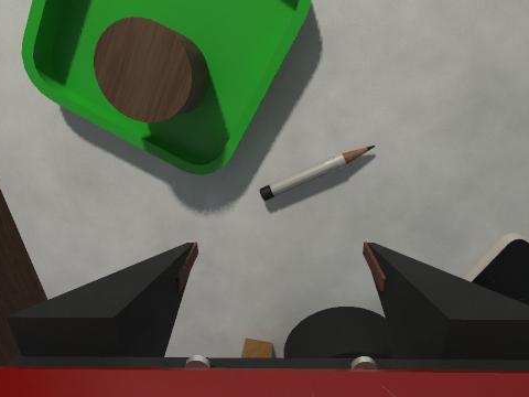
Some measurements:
If I'm the end effector, what's the offset to the roll of tape at (x=341, y=335) from my fingertips?
(1) right by 48 mm; up by 119 mm; forward by 70 mm
(2) right by 48 mm; down by 119 mm; forward by 70 mm
(3) left by 48 mm; down by 119 mm; forward by 70 mm
(4) left by 48 mm; up by 119 mm; forward by 70 mm
-> (2) right by 48 mm; down by 119 mm; forward by 70 mm
If I'm the end effector, what's the offset to the cylinder at (x=149, y=70) from my fingertips?
(1) right by 68 mm; up by 70 mm; forward by 59 mm
(2) right by 68 mm; down by 70 mm; forward by 59 mm
(3) left by 68 mm; down by 70 mm; forward by 59 mm
(4) left by 68 mm; up by 70 mm; forward by 59 mm
-> (4) left by 68 mm; up by 70 mm; forward by 59 mm
If I'm the end effector, what's the offset to the tray at (x=223, y=45) from my fingertips?
(1) right by 36 mm; down by 85 mm; forward by 101 mm
(2) left by 36 mm; down by 85 mm; forward by 101 mm
(3) left by 36 mm; up by 85 mm; forward by 101 mm
(4) right by 36 mm; up by 85 mm; forward by 101 mm
-> (3) left by 36 mm; up by 85 mm; forward by 101 mm
If I'm the end effector, what's the offset to the surface at (x=129, y=98) from my fingertips?
(1) right by 81 mm; up by 56 mm; forward by 58 mm
(2) right by 81 mm; down by 56 mm; forward by 58 mm
(3) left by 81 mm; down by 56 mm; forward by 58 mm
(4) left by 81 mm; up by 56 mm; forward by 58 mm
-> (4) left by 81 mm; up by 56 mm; forward by 58 mm
If I'm the end effector, what's the offset to the pen at (x=311, y=173) from my fingertips?
(1) right by 22 mm; up by 4 mm; forward by 93 mm
(2) left by 22 mm; up by 4 mm; forward by 93 mm
-> (1) right by 22 mm; up by 4 mm; forward by 93 mm
If I'm the end effector, what's the offset to the surface at (x=254, y=293) from my fingertips?
(1) right by 22 mm; up by 106 mm; forward by 102 mm
(2) right by 22 mm; down by 106 mm; forward by 102 mm
(3) left by 22 mm; down by 106 mm; forward by 102 mm
(4) left by 22 mm; up by 106 mm; forward by 102 mm
-> (3) left by 22 mm; down by 106 mm; forward by 102 mm
